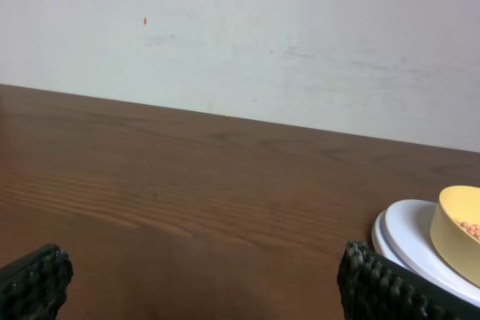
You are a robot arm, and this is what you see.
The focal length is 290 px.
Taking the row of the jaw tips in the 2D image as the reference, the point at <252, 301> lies below it.
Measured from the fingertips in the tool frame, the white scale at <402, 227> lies 8.4 inches right, 5.2 inches down and 7.1 inches forward.
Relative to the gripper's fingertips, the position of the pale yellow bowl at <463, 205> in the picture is higher.
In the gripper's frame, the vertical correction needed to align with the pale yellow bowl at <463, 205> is 4.4 inches down.
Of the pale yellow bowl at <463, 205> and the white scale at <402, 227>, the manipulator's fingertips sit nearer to the white scale.
